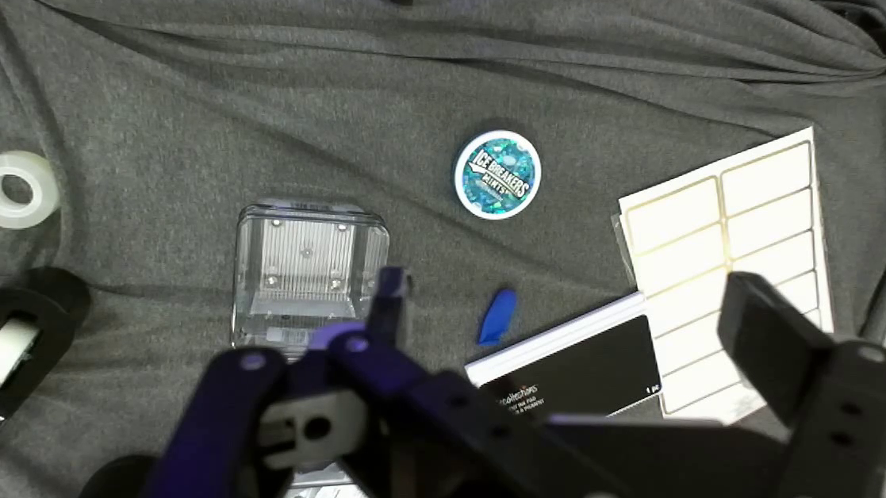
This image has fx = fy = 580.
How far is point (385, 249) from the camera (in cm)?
47.6
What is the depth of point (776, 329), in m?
0.134
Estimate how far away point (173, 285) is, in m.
0.470
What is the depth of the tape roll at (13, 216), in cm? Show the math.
Real size ≈ 5.3 cm
Edges: (0, 155), (24, 228)
Apparent size = sqrt((24 - 0)^2 + (228 - 155)^2) = 77 px
Distance = focal length * real size / apparent size = 580 * 5.3 / 77 = 39.9 cm
